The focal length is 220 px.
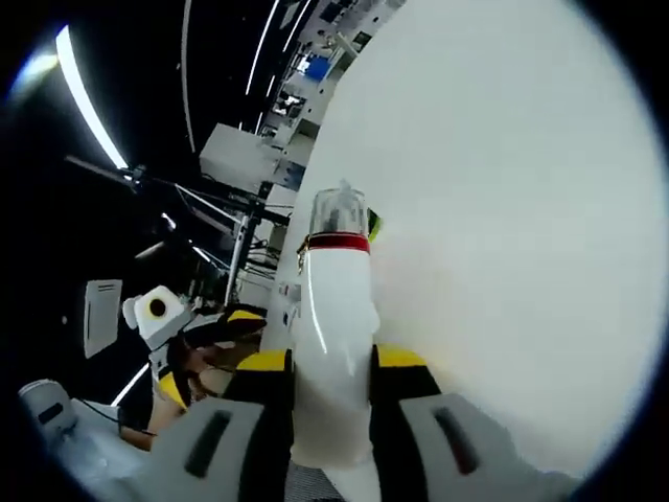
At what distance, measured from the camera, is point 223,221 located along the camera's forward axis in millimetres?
648

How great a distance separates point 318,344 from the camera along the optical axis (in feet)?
0.301

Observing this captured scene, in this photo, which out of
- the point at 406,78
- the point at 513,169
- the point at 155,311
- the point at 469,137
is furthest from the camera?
the point at 406,78

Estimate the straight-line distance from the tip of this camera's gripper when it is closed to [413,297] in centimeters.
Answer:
5.0

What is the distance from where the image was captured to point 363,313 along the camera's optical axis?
9.7cm

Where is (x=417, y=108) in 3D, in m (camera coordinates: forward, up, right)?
(0.188, 0.152, 0.091)

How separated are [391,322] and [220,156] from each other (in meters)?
4.833

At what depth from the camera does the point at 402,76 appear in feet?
0.779

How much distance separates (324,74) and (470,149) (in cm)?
290.8

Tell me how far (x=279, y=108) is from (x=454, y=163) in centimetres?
587.4

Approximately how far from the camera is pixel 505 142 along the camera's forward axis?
0.297 ft

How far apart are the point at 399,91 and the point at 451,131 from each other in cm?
15.7

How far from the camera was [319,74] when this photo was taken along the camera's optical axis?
2.121 metres

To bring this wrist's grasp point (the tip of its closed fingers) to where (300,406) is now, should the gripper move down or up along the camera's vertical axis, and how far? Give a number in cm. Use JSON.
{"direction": "down", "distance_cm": 2.0}

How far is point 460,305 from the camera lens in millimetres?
102

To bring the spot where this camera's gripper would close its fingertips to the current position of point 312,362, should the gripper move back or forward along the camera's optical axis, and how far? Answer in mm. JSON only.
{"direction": "back", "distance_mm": 38}

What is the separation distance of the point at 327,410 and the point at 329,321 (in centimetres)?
4.5

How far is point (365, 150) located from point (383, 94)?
0.118 metres

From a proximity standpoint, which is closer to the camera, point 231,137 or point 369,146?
point 369,146

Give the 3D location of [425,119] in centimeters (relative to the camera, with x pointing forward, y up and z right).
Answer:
(17.1, 12.5, 9.0)

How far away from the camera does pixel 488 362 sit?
7.5 centimetres

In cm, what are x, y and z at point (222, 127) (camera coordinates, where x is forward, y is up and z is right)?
(388.0, 272.0, -244.4)

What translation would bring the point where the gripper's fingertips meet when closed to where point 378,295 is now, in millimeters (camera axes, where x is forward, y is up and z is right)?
(44, 19, 26)

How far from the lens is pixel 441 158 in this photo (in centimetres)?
14.4

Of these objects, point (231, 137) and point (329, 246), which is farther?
point (231, 137)

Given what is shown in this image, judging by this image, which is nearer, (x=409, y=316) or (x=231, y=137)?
(x=409, y=316)

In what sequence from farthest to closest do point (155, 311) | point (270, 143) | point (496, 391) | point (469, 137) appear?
point (270, 143) → point (155, 311) → point (469, 137) → point (496, 391)
